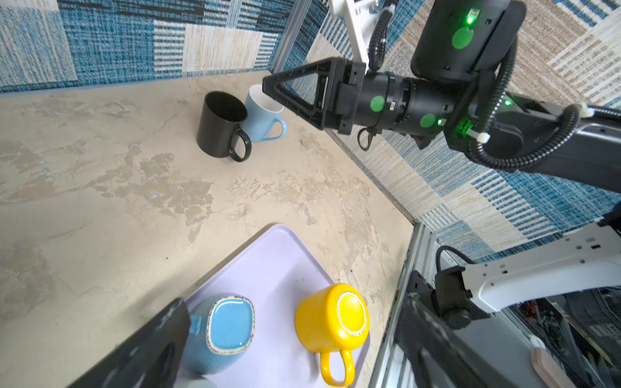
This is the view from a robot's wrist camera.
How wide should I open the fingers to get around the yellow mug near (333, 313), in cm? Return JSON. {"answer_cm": 10.2}
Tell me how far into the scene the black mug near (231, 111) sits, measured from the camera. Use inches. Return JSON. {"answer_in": 17.8}
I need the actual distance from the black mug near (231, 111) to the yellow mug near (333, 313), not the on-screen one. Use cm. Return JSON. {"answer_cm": 39.4}
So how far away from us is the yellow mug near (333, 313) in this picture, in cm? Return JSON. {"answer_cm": 29.2}
